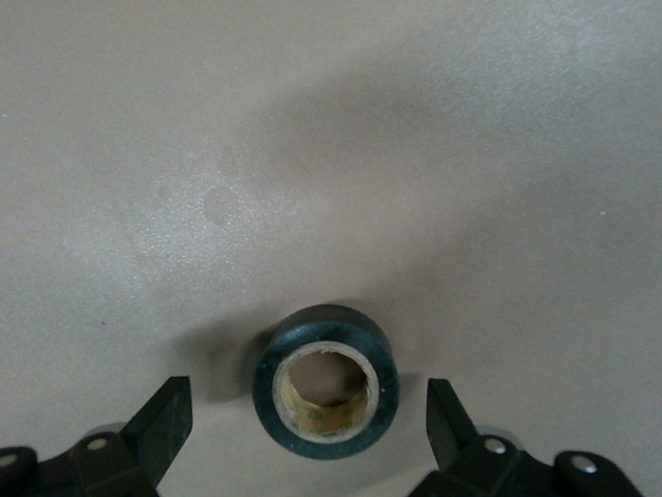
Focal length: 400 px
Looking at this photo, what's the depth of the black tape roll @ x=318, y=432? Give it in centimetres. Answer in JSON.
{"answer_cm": 14.3}
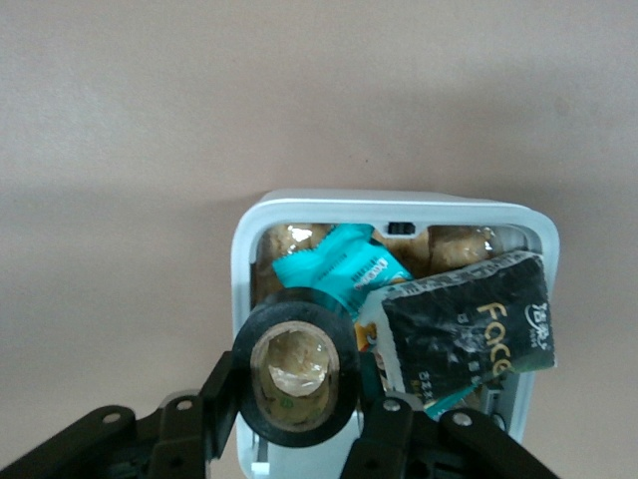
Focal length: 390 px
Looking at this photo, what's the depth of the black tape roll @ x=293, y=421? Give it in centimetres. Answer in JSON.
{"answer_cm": 14.1}
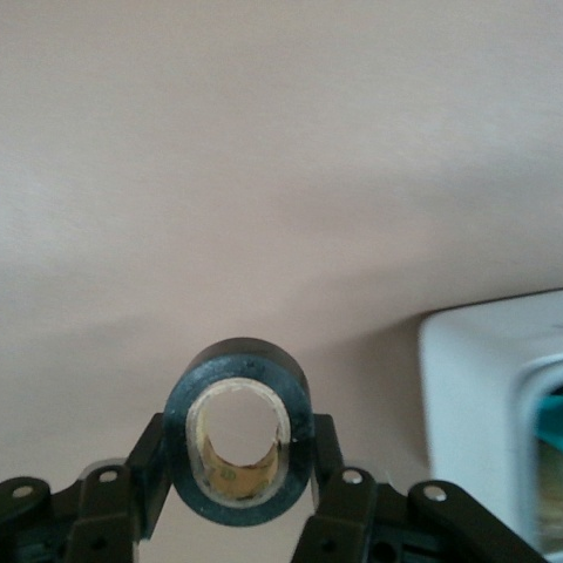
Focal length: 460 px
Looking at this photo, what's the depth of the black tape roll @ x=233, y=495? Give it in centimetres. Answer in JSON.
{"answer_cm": 14.2}
